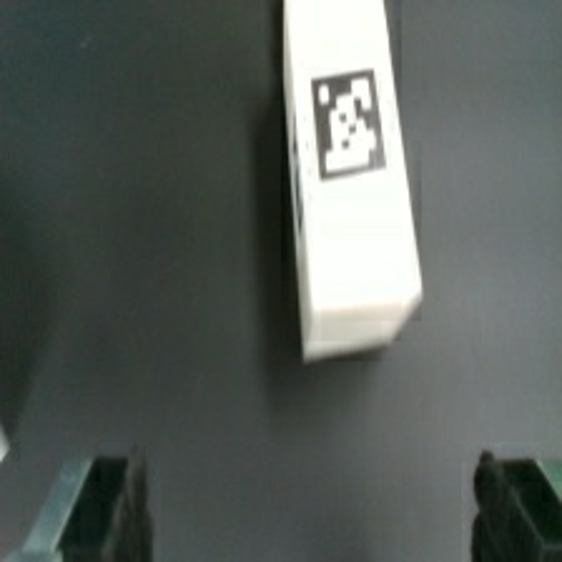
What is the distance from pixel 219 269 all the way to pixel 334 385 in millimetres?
45

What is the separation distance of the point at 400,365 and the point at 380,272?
0.107ft

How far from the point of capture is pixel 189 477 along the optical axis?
12.3cm

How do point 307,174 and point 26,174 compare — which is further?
point 26,174

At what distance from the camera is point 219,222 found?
5.48 inches

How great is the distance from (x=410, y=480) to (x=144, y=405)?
85mm

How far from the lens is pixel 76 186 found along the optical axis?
0.462 ft

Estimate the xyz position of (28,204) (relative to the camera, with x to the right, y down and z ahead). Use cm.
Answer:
(-9.0, -1.4, 13.9)

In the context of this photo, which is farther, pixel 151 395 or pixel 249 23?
pixel 249 23

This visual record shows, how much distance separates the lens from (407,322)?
13.4 cm

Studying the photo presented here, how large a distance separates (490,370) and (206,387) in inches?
3.67

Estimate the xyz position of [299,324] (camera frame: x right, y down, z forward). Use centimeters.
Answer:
(0.5, 0.9, 13.3)

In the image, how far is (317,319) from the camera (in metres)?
0.11

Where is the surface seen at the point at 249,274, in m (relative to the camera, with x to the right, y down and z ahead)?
(-0.012, 0.000, 0.136)

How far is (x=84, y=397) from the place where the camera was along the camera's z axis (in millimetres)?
127

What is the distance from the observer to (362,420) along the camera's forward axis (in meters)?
0.13

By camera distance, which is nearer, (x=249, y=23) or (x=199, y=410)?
(x=199, y=410)

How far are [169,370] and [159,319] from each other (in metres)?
0.01

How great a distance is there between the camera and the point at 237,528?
4.74 inches

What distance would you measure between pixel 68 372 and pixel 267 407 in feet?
0.21

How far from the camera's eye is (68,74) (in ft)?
0.49
